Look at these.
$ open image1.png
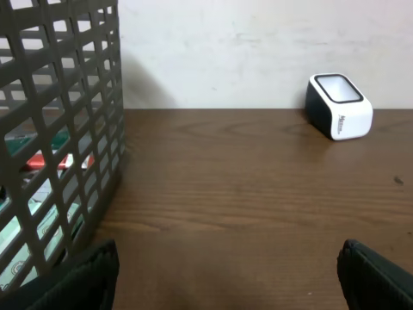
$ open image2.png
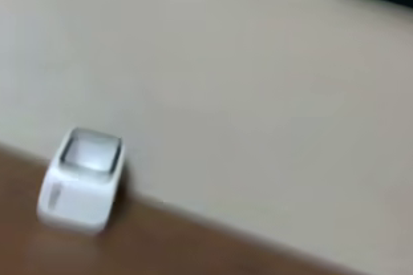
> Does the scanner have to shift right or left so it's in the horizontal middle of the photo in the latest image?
Right.
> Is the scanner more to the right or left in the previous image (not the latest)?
Right.
